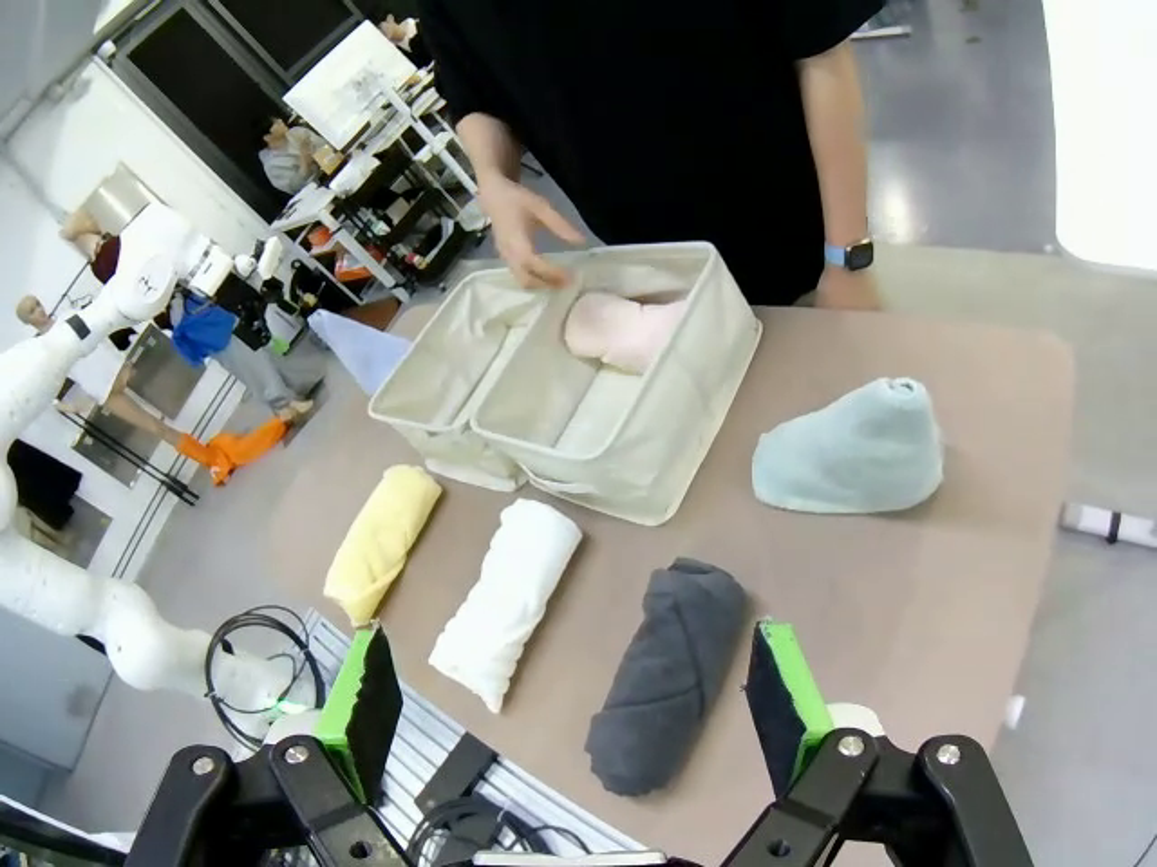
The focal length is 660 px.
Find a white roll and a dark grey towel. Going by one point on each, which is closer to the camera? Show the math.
White roll: at (536, 540), depth ≈ 67.3 cm
Dark grey towel: at (673, 669), depth ≈ 51.9 cm
Comparison: 51.9 < 67.3
Answer: dark grey towel
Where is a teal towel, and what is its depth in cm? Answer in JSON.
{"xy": [861, 456], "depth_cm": 47.1}
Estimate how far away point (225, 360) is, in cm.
308.2
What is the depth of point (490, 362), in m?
1.01
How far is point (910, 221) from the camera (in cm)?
187.9
